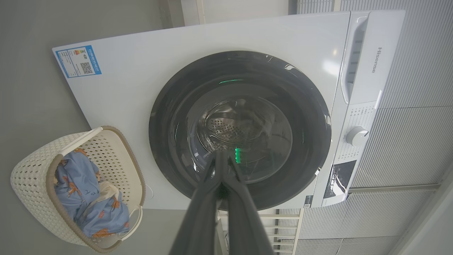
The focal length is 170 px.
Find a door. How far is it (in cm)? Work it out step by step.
Location: (170, 106)
Edge pixels: (151, 112), (326, 142)
Apparent size = sqrt((326 - 151)^2 + (142 - 112)^2) = 178 px
True size: about 45.5 cm
Depth = focal length * true size / apparent size = 170 * 45.5 / 178 = 43.5 cm
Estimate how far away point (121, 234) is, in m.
0.475
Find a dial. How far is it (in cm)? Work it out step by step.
Location: (357, 136)
Edge pixels: (353, 145), (362, 127)
Apparent size = sqrt((362 - 353)^2 + (145 - 127)^2) = 20 px
True size: about 5.4 cm
Depth = focal length * true size / apparent size = 170 * 5.4 / 20 = 45.9 cm
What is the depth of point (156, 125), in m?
0.459
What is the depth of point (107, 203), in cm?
47.4
